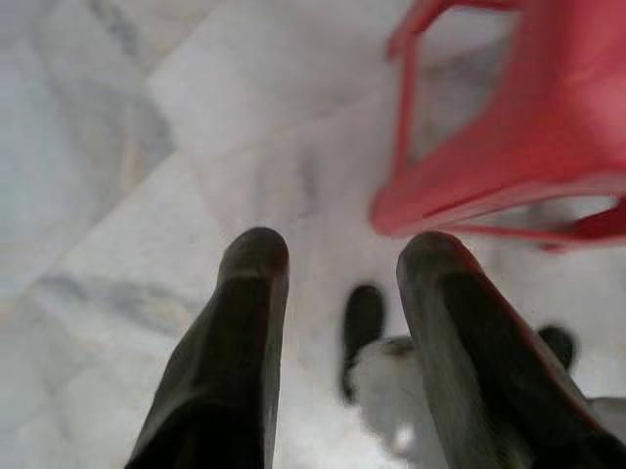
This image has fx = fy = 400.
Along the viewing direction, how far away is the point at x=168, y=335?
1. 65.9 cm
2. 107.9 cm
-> 1
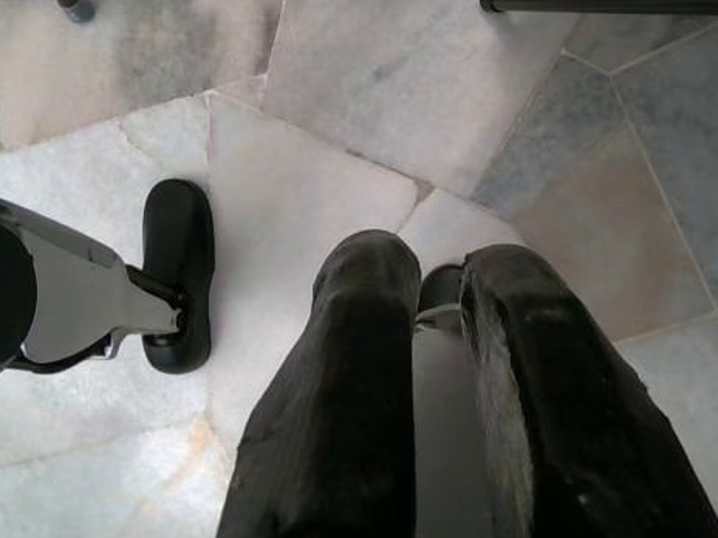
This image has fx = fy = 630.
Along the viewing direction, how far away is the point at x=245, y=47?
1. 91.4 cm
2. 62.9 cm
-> 2
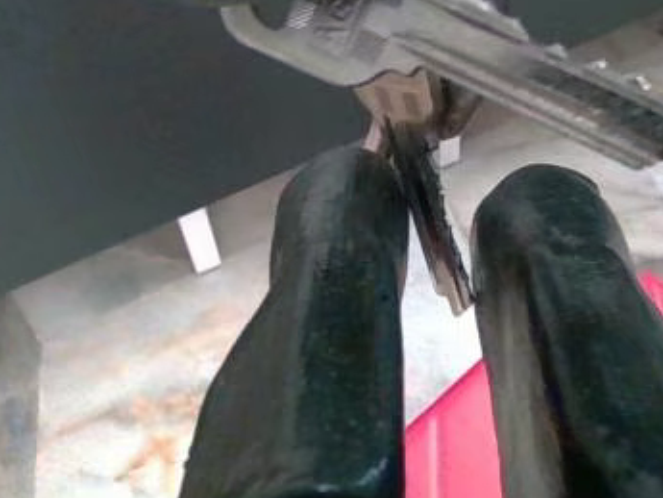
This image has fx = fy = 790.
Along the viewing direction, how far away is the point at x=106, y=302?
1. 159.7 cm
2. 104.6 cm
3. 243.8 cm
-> 2
